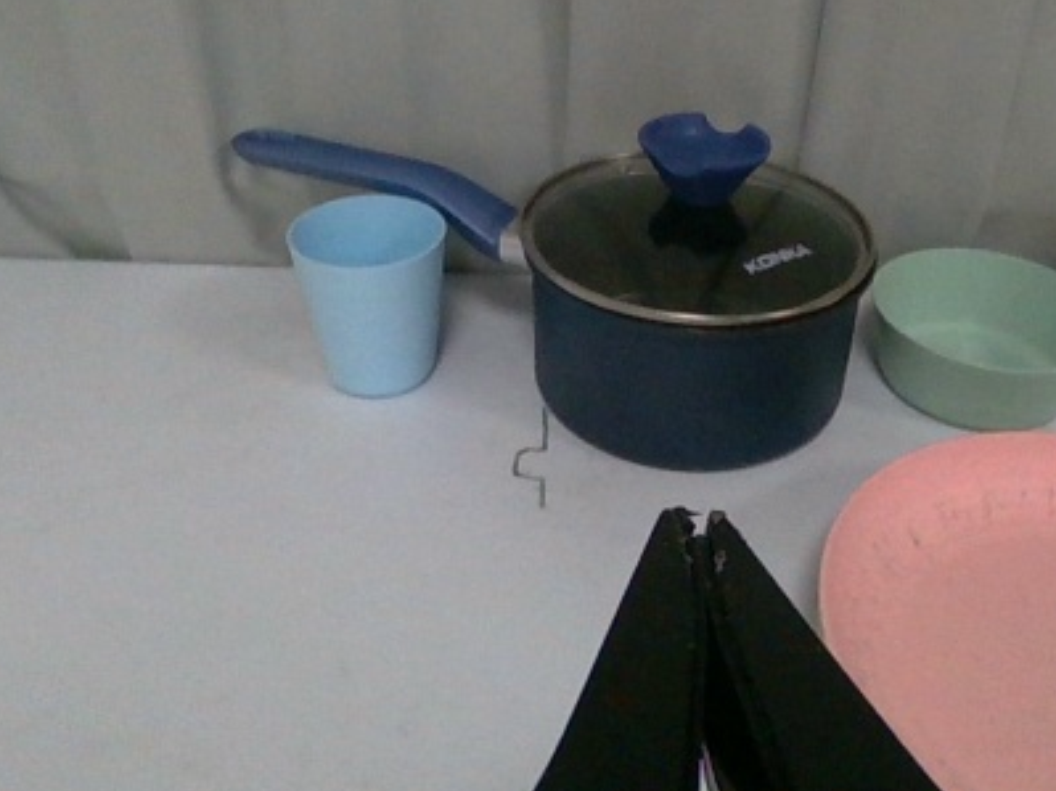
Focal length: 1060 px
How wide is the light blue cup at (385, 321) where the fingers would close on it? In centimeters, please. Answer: Approximately 6.5 centimeters.
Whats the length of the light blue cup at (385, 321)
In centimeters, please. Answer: Approximately 10.3 centimeters.
